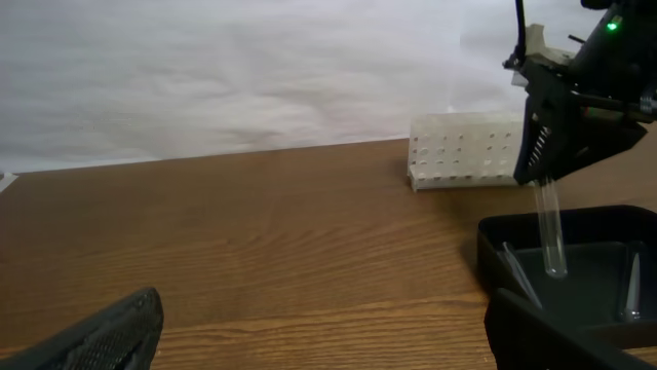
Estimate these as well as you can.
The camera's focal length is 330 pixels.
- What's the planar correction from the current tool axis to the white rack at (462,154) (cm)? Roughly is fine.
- The gripper should go 17 cm right and 9 cm down.
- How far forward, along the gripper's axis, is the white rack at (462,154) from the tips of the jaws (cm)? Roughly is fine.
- Roughly 38 cm ahead of the tips.
